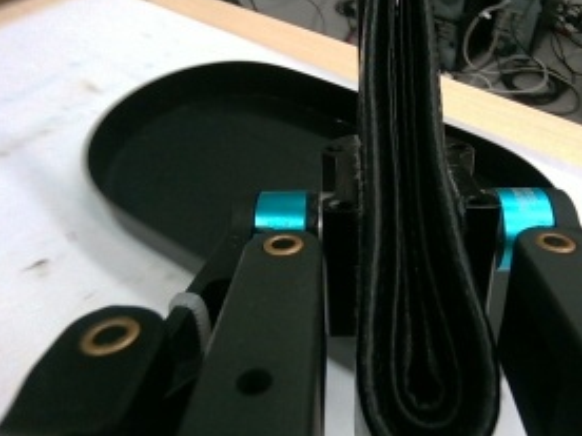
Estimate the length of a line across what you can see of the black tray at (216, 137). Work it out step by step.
Actual size ~ 15.6 cm
Opposite edges: (116, 213), (319, 80)
Size in the image = sqrt((319 - 116)**2 + (213 - 80)**2) = 243 px
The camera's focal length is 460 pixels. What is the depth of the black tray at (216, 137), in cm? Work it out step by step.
Depth = focal length * actual size / size in the image = 460 * 15.6 / 243 = 29.5 cm
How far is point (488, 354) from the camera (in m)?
0.074
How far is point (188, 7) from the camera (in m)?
0.475
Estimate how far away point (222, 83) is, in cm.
34.1
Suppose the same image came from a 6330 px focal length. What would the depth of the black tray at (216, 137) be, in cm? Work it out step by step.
Depth = focal length * actual size / size in the image = 6330 * 15.6 / 243 = 406.4 cm
